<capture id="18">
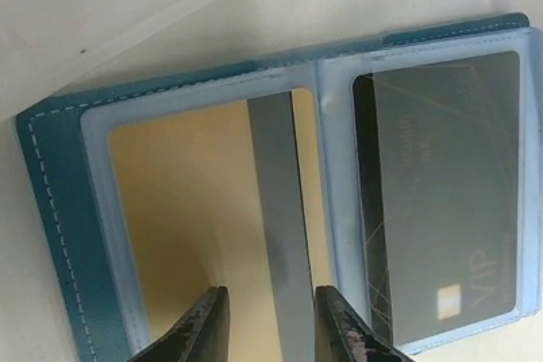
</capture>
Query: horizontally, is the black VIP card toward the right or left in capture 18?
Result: Right
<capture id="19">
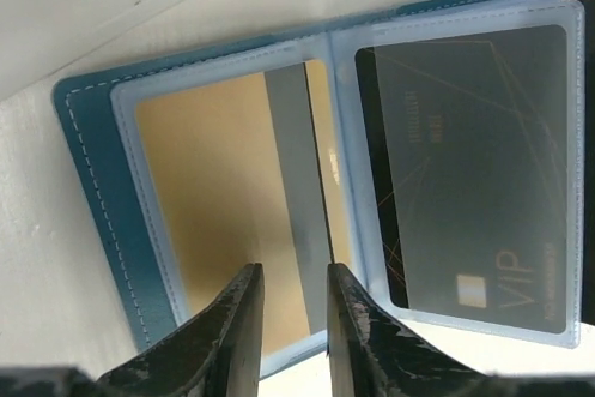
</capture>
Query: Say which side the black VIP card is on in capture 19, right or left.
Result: Right
